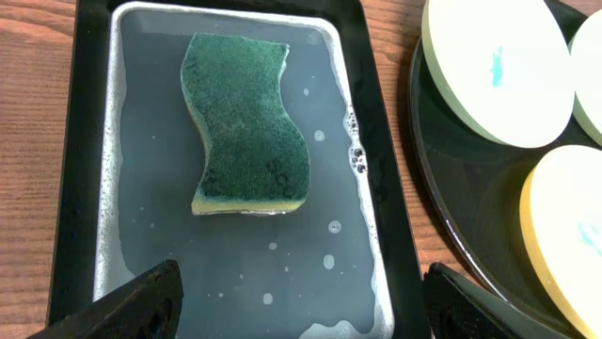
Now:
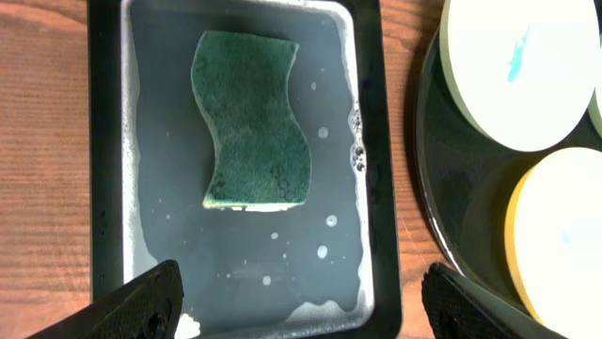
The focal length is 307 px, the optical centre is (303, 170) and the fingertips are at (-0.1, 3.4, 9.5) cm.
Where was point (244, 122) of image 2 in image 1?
[236, 117]
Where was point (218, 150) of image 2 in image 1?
[209, 147]
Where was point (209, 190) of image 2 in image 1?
[199, 187]
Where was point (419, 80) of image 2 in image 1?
[409, 87]
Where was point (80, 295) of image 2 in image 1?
[36, 328]
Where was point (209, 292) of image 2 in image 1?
[199, 316]
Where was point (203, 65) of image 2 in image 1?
[193, 63]
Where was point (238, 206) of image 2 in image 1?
[231, 210]
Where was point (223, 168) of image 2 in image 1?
[214, 163]
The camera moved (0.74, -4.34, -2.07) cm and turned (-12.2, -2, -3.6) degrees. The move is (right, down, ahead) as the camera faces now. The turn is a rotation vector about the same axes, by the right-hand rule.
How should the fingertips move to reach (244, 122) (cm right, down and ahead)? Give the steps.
Same point in image 1: (236, 117)
Lens distortion: small
Without the rotation = (236, 117) rotated by (12.2, 2, 3.6) degrees = (249, 43)
Parallax in y = 43 - 122 = -79 px
Pixels from centre = 43 - 170 = -127 px
Depth = (focal length * move down - pixels from centre * move ahead) / parallax = (307 * (-4.34) - (-127) * (-2.07)) / (-79) = (-1332.38 - 262.89) / (-79) = -1595.27 / (-79) = 20.2 cm
Right of the camera = (x - centre x) * depth / focal length = (244 - 303) * 20.2 / 307 = -3.9 cm
Down from the camera = (y - centre y) * depth / focal length = (122 - 170) * 20.2 / 307 = -3.2 cm
From the fingertips = (right, down, depth) - fingertips = (-3.9, -3.2, 20.2) - (-0.1, 3.4, 9.5) = (-3.8, -6.6, 10.7) cm
Would closing now pinch that exact spot? no
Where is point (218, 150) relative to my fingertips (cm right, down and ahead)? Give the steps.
Same point in image 1: (209, 147)
Lens distortion: small
Without the rotation = (209, 147) rotated by (12.2, 2, 3.6) degrees = (221, 74)
Parallax in y = 74 - 150 = -76 px
Pixels from centre = 74 - 170 = -96 px
Depth = (focal length * move down - pixels from centre * move ahead) / parallax = (307 * (-4.34) - (-96) * (-2.07)) / (-76) = (-1332.38 - 198.72) / (-76) = -1531.1 / (-76) = 20.1 cm
Right of the camera = (x - centre x) * depth / focal length = (218 - 303) * 20.1 / 307 = -5.6 cm
Down from the camera = (y - centre y) * depth / focal length = (150 - 170) * 20.1 / 307 = -1.3 cm
From the fingertips = (right, down, depth) - fingertips = (-5.6, -1.3, 20.1) - (-0.1, 3.4, 9.5) = (-5.5, -4.7, 10.6) cm
Would closing now pinch that exact spot? no
